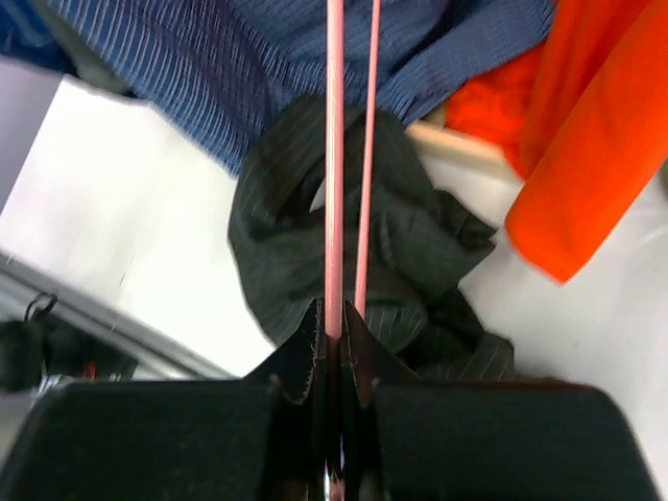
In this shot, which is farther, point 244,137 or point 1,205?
point 1,205

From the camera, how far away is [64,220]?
0.643 m

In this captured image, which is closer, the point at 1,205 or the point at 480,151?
the point at 480,151

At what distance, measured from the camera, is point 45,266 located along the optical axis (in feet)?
2.094

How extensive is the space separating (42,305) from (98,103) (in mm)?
334

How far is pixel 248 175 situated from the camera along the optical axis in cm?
35.8

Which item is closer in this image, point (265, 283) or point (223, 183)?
point (265, 283)

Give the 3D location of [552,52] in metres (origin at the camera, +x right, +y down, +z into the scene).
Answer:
(0.132, -0.124, 0.248)

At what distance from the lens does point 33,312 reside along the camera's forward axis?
1.989 feet

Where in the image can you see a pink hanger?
[334, 157]

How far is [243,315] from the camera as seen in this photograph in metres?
0.536

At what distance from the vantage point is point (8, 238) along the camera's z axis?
2.191 feet

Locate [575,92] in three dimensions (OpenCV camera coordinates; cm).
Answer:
(13.8, -9.5, 23.5)

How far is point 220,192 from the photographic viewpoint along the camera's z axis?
574mm

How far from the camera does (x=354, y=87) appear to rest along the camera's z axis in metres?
0.447

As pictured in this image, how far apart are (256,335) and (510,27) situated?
452mm

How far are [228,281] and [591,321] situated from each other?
43.5 centimetres

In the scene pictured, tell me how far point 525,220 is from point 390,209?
0.182 meters
